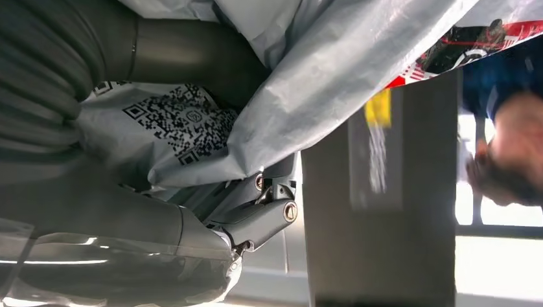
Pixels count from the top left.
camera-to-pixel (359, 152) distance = 295 mm
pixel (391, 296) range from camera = 309 mm
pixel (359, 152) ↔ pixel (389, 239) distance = 101 mm
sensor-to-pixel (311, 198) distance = 318 mm
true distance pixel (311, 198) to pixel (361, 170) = 63 mm
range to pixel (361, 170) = 298 mm
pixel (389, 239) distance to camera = 301 mm
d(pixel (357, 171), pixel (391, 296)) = 147 mm
